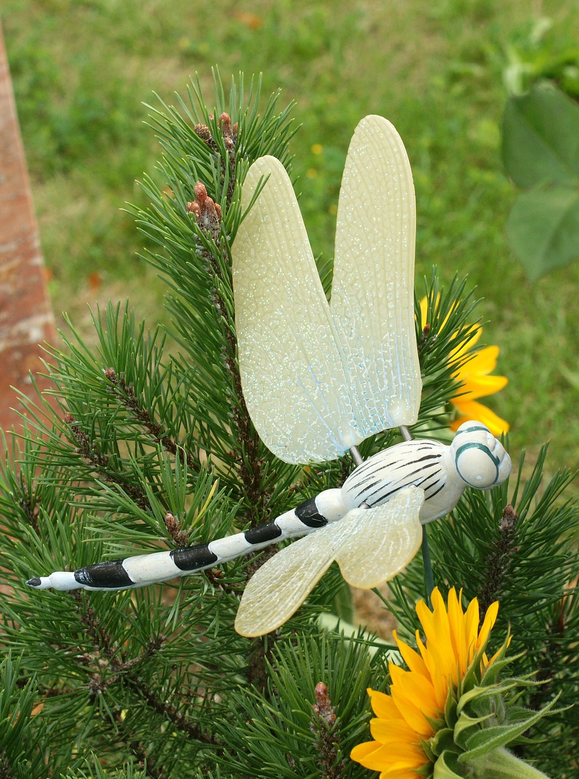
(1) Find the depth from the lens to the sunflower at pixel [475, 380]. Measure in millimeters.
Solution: 836 millimetres
